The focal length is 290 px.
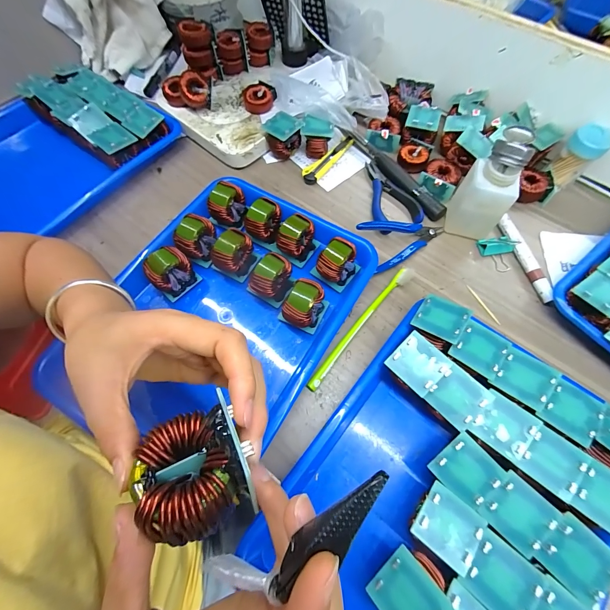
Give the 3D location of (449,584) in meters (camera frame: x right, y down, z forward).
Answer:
(0.109, 0.209, 0.213)

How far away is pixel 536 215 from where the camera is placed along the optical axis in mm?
421

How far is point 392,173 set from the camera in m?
0.435

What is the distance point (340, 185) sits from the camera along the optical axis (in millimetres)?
441

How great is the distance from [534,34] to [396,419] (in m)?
0.506

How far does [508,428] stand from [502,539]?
0.084 metres

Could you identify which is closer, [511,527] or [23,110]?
[511,527]

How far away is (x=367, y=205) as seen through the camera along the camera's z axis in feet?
1.408

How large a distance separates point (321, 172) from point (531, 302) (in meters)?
0.331

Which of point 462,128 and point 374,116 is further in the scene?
point 374,116

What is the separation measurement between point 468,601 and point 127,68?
0.815 m

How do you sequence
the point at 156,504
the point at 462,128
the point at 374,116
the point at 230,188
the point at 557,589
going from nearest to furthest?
the point at 156,504
the point at 557,589
the point at 230,188
the point at 462,128
the point at 374,116

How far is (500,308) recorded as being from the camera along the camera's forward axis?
35.9cm

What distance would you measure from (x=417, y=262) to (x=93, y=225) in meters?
0.441

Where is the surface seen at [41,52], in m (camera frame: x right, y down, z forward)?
(-0.478, -0.457, 0.559)

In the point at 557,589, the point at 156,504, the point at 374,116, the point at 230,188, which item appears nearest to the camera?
the point at 156,504

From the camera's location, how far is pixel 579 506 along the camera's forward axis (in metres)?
0.230

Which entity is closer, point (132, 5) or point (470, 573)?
point (470, 573)

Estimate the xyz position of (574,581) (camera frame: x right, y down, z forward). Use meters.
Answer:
(0.203, 0.208, 0.212)

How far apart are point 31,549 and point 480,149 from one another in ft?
1.905

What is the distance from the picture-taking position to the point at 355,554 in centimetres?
25.4

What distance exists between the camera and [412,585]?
0.208 metres

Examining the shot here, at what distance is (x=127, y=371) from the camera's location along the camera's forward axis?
148 millimetres
